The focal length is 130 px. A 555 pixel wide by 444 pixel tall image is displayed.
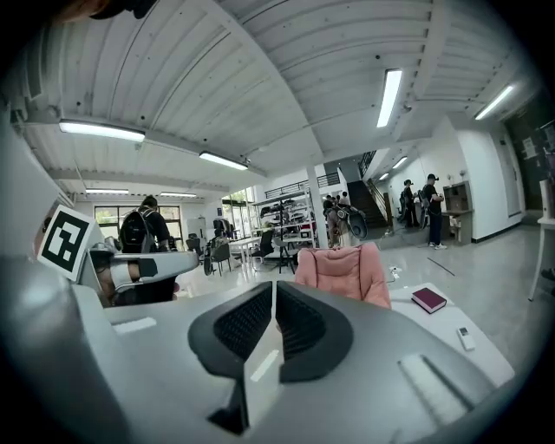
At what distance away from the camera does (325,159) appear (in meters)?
3.313

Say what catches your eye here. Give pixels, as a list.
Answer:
- book (429,299)

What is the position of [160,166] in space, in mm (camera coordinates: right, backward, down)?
(-2658, -2323, -1189)

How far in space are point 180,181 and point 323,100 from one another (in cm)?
409.9

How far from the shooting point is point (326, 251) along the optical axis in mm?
1068

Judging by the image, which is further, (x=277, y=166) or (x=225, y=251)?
(x=277, y=166)

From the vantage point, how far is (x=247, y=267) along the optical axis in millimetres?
3342

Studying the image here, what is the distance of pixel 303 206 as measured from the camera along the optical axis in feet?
10.590

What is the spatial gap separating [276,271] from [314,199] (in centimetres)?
209.3

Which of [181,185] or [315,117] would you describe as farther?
[181,185]

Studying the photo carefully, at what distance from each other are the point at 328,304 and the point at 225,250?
3.374 m

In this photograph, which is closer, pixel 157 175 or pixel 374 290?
pixel 374 290

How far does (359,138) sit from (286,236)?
10.417 feet

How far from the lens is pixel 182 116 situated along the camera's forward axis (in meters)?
1.375

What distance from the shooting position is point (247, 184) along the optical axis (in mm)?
4570

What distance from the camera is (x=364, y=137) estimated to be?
2.627 metres

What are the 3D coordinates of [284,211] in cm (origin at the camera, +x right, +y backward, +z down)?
(18.8, -341.1, -17.6)

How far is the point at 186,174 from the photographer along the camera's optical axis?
3102mm
